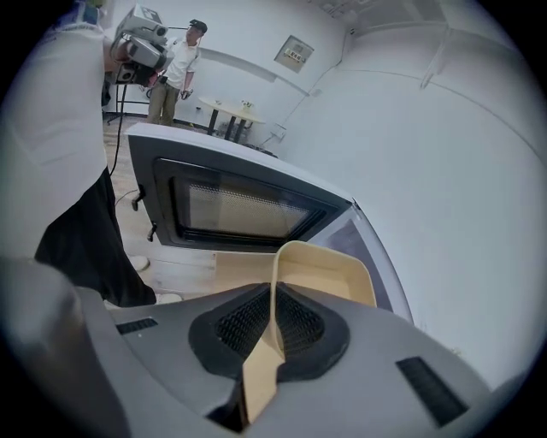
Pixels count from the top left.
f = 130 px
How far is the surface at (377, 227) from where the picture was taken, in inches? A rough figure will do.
Estimated at 8 inches.
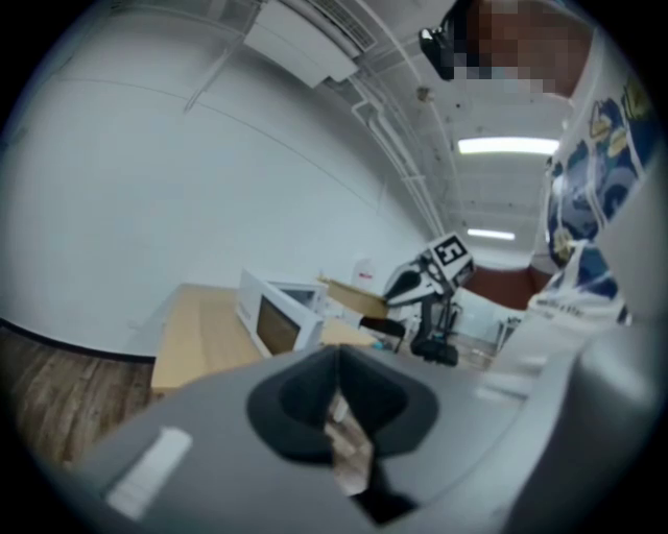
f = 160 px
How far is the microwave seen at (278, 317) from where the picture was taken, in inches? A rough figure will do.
Estimated at 17 inches.
